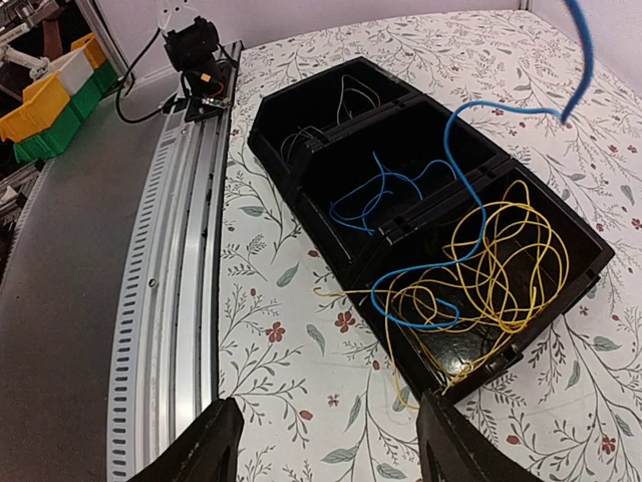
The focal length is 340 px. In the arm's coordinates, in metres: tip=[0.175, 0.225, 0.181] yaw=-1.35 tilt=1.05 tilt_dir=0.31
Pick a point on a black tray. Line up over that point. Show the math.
Black tray: at (415, 243)
Where the gripper would land: (364, 430)
Offset right in the image: about 0.051 m
Offset up in the image: about 0.127 m
Image right, in the arm's axes = (cos(yaw), sin(yaw)) = (cos(-1.35), sin(-1.35)) = (0.219, -0.976)
Image up, in the arm's axes = (-sin(yaw), cos(yaw)) = (0.976, 0.219)
Move = offset right * image right + offset up * image up = 0.051 * (0.219, -0.976) + 0.127 * (0.976, 0.219) = (0.135, -0.022) m
Goal = tip + move = (0.175, 0.225) + (0.135, -0.022) = (0.310, 0.203) m
Length of the move = sqrt(0.135^2 + (-0.022)^2) = 0.137 m
Already lined up (within 0.02 m)? 0.137 >= 0.02, so no
